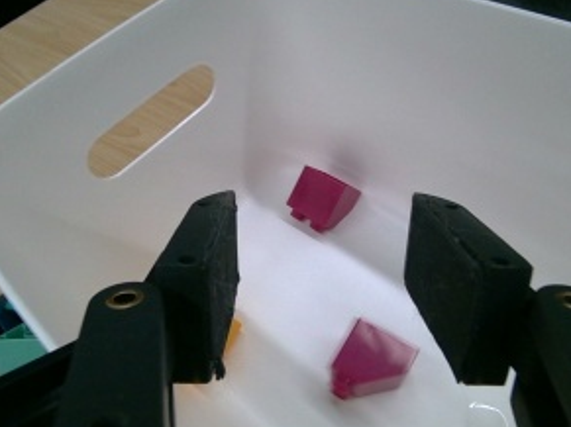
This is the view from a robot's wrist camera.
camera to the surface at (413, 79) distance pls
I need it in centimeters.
20.4
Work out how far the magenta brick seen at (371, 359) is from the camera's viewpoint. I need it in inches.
8.3
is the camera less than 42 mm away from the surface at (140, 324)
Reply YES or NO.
NO
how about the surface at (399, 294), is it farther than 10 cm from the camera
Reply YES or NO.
YES
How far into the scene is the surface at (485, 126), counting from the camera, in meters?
0.195
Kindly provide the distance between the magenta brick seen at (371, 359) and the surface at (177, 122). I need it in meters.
0.257
